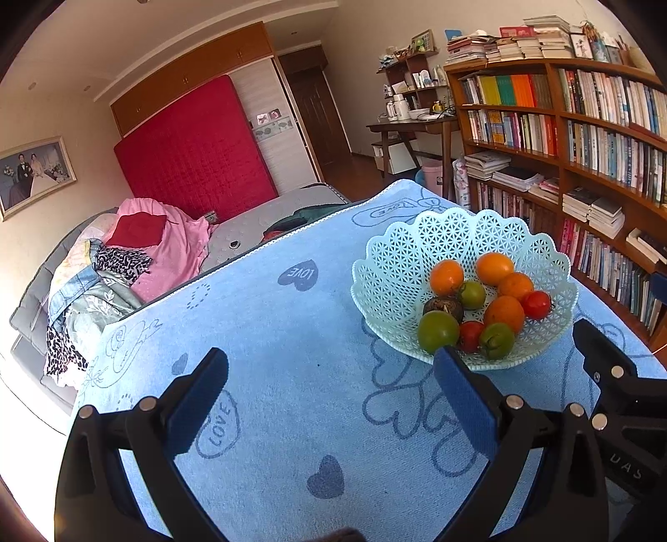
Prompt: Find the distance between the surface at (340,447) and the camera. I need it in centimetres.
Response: 17.1 cm

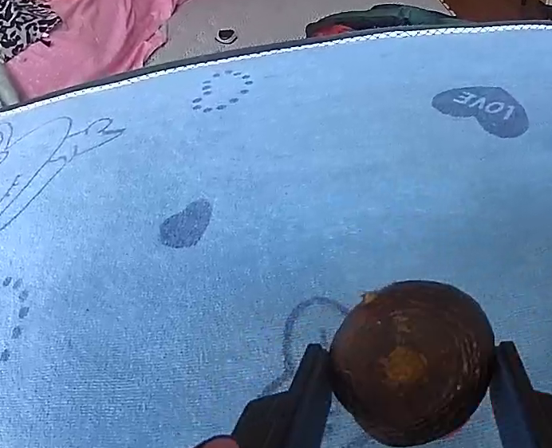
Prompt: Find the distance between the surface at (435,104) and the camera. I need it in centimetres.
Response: 33.4 cm

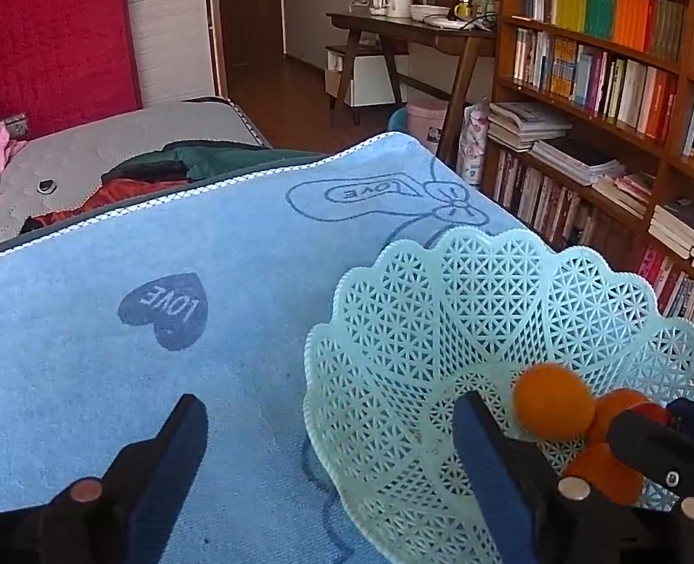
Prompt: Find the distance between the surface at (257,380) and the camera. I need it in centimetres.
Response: 23.8 cm

